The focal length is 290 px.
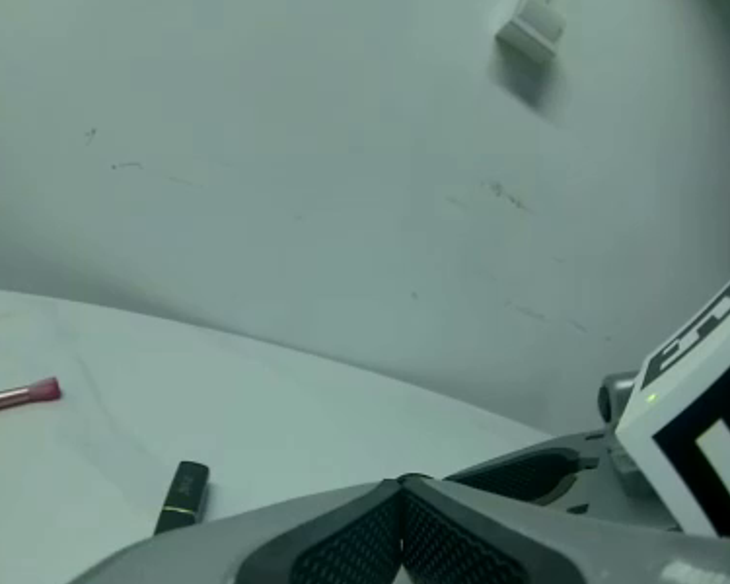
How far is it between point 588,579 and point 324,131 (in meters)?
0.438

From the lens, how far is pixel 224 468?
184 millimetres

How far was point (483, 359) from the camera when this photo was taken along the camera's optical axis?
0.464 meters

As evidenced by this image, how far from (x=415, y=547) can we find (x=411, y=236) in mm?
371

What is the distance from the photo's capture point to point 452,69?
1.197ft

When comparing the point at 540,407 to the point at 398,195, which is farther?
the point at 540,407

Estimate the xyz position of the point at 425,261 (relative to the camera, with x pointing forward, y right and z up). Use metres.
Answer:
(0.417, 0.086, 0.045)

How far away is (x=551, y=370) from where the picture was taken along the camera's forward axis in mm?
496

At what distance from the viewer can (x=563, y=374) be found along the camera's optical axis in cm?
50.4

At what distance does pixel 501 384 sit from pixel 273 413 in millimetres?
406

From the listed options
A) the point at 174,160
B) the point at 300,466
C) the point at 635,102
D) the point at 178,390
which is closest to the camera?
the point at 300,466

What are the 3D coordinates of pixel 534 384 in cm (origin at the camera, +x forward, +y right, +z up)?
(49.6, 33.1, -17.7)

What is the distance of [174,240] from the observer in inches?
14.40

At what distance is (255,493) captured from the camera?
0.564 ft

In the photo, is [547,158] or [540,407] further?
[540,407]

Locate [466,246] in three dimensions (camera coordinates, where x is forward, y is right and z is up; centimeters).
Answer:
(42.1, 14.8, 7.1)

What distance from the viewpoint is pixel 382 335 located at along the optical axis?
1.405ft

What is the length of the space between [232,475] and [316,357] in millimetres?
237

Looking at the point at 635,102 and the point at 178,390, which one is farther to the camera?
the point at 635,102

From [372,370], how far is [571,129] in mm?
523

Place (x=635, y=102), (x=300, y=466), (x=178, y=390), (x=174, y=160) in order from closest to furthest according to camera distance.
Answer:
(x=300, y=466) < (x=178, y=390) < (x=174, y=160) < (x=635, y=102)

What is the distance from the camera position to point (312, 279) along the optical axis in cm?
40.0

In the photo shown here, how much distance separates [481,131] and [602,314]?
43.7 centimetres
